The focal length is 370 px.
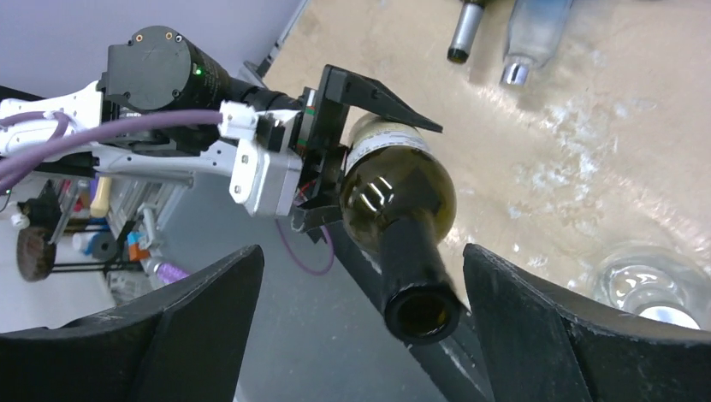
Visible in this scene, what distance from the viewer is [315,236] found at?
2.192ft

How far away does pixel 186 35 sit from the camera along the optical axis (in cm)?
69.0

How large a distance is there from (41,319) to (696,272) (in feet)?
9.932

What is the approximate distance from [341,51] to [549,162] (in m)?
0.402

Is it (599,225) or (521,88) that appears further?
(521,88)

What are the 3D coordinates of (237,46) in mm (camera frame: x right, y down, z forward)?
(-242, -316, 768)

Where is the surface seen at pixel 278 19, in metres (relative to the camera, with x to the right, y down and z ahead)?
(-0.160, -0.378, 0.778)

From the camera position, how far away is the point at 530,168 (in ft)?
1.581

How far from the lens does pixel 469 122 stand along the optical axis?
20.90 inches

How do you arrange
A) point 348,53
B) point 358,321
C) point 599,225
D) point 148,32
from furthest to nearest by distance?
point 348,53 → point 358,321 → point 599,225 → point 148,32

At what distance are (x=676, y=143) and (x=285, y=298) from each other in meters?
0.623

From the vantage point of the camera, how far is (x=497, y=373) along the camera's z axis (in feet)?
0.369

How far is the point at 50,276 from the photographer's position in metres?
2.429

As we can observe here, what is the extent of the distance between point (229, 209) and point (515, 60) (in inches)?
24.36

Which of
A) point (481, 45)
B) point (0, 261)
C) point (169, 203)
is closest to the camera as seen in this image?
point (481, 45)

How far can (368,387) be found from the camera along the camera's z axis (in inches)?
23.23

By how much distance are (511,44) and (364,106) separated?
0.853 ft

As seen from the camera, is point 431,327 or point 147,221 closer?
point 431,327

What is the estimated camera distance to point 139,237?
967mm

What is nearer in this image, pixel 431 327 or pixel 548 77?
pixel 431 327

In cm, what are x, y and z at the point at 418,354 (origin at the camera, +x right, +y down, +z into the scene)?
(9.4, 22.8, 54.6)

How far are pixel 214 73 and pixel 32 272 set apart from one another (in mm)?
2167

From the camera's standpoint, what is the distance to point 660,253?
0.401m
